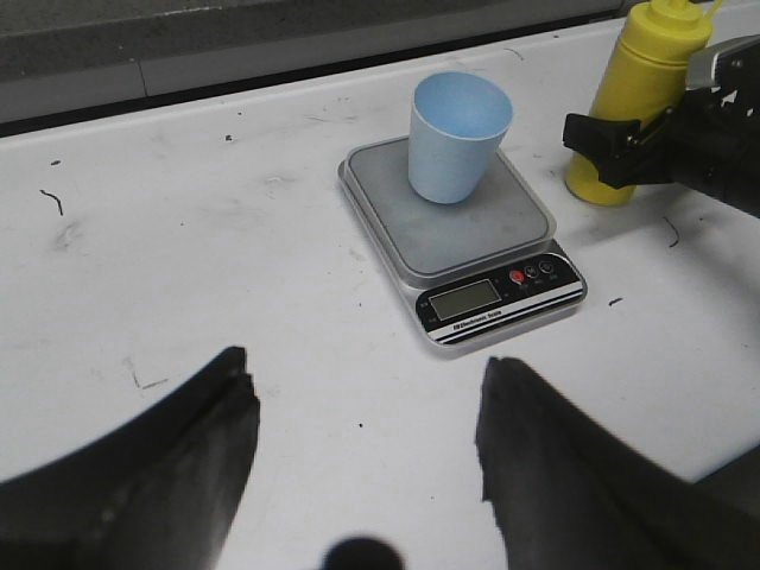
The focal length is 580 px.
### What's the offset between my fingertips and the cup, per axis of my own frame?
right: 6.8 centimeters, up: 2.0 centimeters, forward: 37.1 centimeters

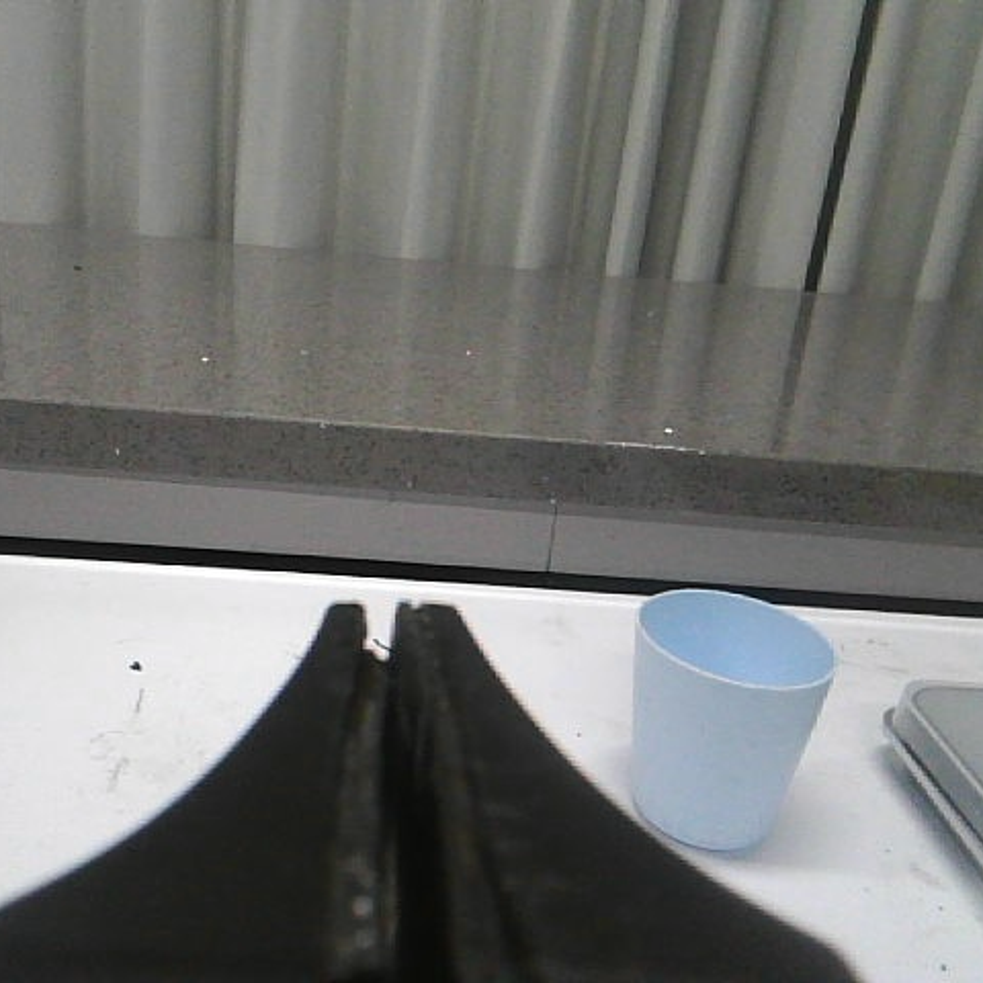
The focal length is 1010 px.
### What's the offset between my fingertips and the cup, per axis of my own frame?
right: 12.8 centimeters, down: 17.4 centimeters, forward: 21.9 centimeters

